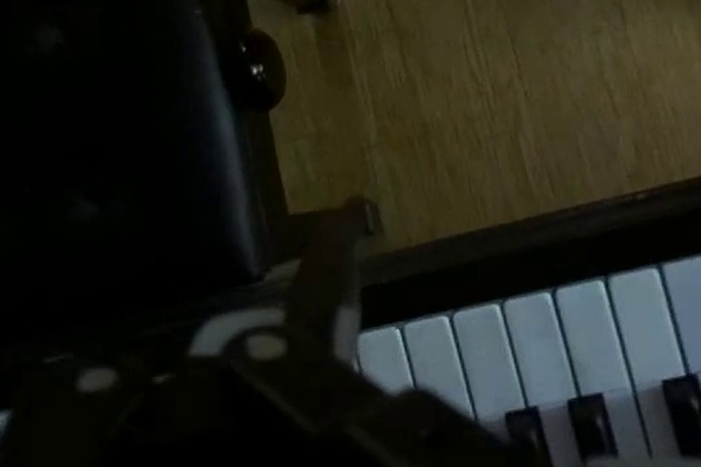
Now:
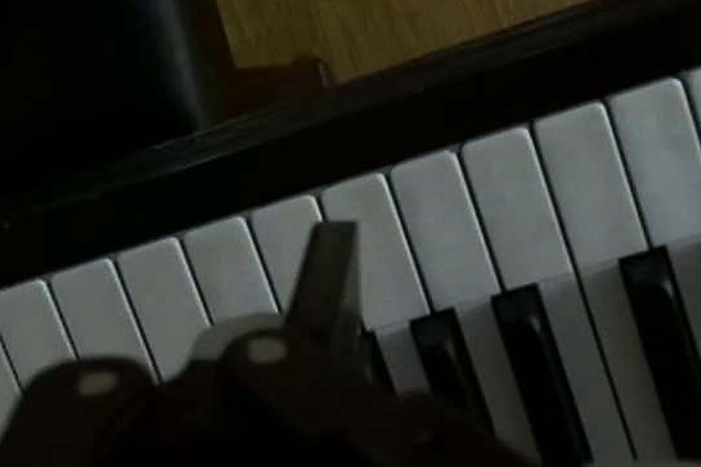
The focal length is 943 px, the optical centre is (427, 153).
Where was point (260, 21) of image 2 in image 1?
[321, 164]
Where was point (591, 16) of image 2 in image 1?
[502, 238]
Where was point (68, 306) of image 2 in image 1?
hidden
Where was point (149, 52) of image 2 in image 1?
[217, 205]
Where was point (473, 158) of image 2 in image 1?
[408, 333]
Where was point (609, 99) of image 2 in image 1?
[499, 301]
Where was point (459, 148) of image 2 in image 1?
[399, 325]
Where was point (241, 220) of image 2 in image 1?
hidden
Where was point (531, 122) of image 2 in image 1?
[448, 312]
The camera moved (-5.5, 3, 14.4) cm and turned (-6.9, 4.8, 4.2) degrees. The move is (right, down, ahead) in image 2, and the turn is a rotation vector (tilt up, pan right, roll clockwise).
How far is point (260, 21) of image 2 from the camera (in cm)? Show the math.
In image 1: (321, 164)
Lens distortion: small
Corrected for the turn = (321, 164) rotated by (6.9, -4.8, -4.2) degrees = (236, 60)
Shift in y = 60 - 21 = 39 px
Pixels from centre = 60 - 153 = -93 px
Depth = (focal length * move down - pixels from centre * move ahead) / shift = (943 * 3 - (-93) * 14.4) / 39 = (2829 - (-1339.2)) / 39 = 4168.2 / 39 = 106.9 cm
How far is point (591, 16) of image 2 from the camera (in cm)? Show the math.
In image 1: (502, 238)
Lens distortion: small
Corrected for the turn = (502, 238) rotated by (6.9, -4.8, -4.2) degrees = (425, 121)
Shift in x = 425 - 591 = -166 px
Pixels from centre = 425 - 427 = -2 px
Depth = (focal length * move right - pixels from centre * move ahead) / shift = (943 * (-5.5) - (-2) * 14.4) / (-166) = (-5186.5 - (-28.8)) / (-166) = -5157.7 / (-166) = 31.1 cm
